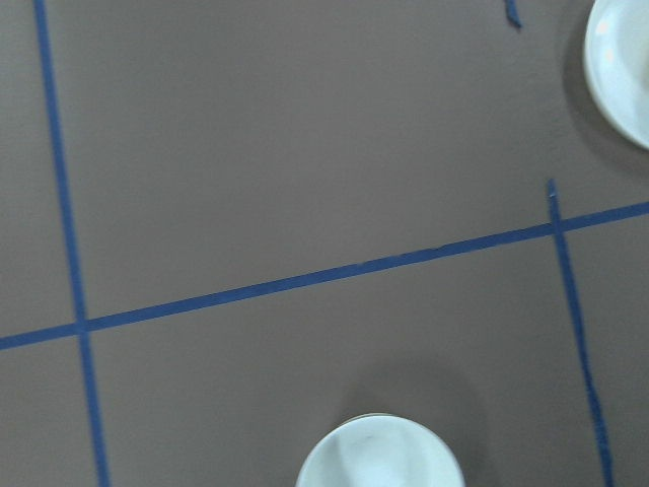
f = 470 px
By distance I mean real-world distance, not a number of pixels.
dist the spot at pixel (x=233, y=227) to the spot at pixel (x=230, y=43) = 14.7 cm
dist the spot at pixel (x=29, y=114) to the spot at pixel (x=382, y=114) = 28.0 cm
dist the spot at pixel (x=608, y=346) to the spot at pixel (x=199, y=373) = 31.7 cm
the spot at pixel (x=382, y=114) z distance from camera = 37.1 cm
